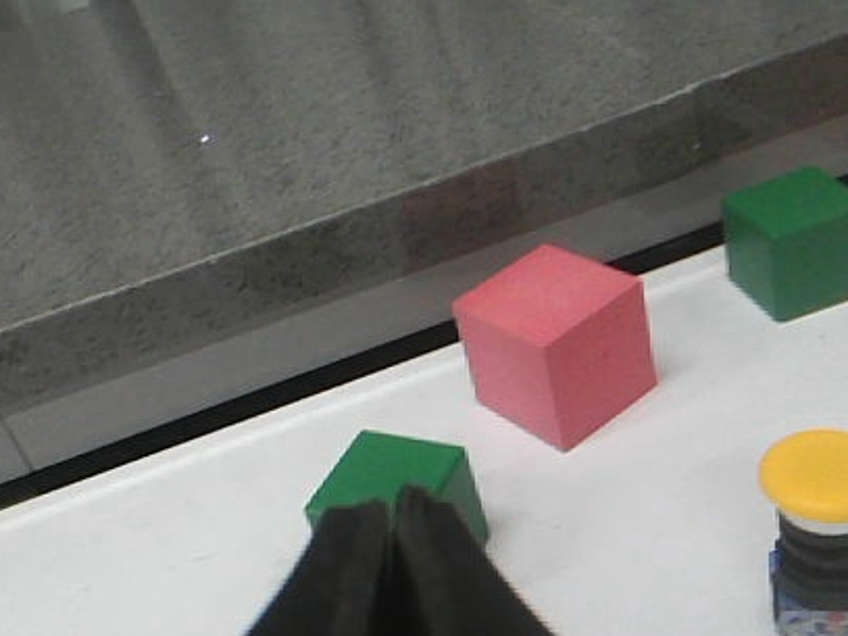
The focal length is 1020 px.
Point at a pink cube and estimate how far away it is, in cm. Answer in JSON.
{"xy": [555, 328], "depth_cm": 42.6}
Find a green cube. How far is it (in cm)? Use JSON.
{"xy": [794, 230], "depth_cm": 45.9}
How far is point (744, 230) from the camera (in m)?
0.483
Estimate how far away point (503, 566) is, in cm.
40.6
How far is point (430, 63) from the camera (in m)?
0.613
